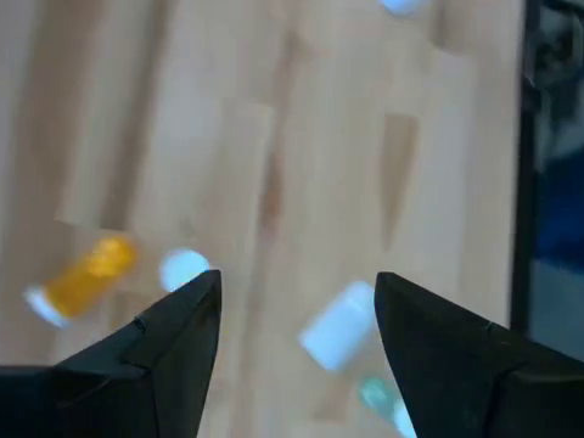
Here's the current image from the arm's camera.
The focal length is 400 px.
Is the camera closer to point (x=433, y=157) than to point (x=512, y=352)? (Y/N)
N

Depth to point (x=342, y=380), please. [mm] Tell me briefly.
Around 304 millimetres.

Give me the depth of point (x=49, y=320). [mm] Tell me briefly.
Point (x=49, y=320) sits about 248 millimetres away.

In the actual world, point (x=121, y=303) is how far from point (x=512, y=352) in mm? Tell me briefly.
Around 252 millimetres, point to point.

Distance of point (x=123, y=223) relative to point (x=433, y=157) in mm? Tell me briefly.
It's about 258 millimetres.

Looking at this photo, what's the depth of point (x=353, y=56) in mm? Tell me briefly.
Close to 333 millimetres.

Camera-to-point (x=121, y=303) range in mm? Tell me briefly.
I'd estimate 262 millimetres.

Along the viewing direction, how far away is point (x=123, y=223) in mm? Tell me briefly.
Looks like 268 millimetres.

